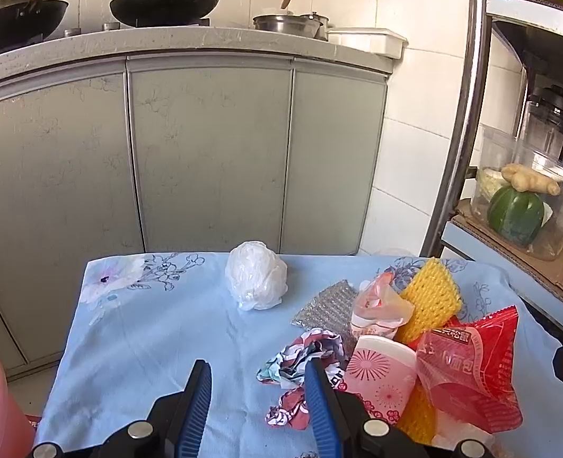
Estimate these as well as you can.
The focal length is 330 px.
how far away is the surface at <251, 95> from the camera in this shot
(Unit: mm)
723 millimetres

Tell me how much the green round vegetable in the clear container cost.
I can't tell what it cost from the photo.

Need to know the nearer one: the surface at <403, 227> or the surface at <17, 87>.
the surface at <17, 87>

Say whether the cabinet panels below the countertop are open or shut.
The cabinet panels below the countertop are shut.

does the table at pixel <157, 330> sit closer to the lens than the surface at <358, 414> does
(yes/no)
no

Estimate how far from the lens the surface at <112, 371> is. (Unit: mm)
212 millimetres

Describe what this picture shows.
Dark gripper fingers point toward a table with a blue floral cloth holding a crumpled white plastic bag and a pile of wrappers, a printed paper cup and a yellow sponge-like item, with a kitchen counter and a shelf of produce behind.

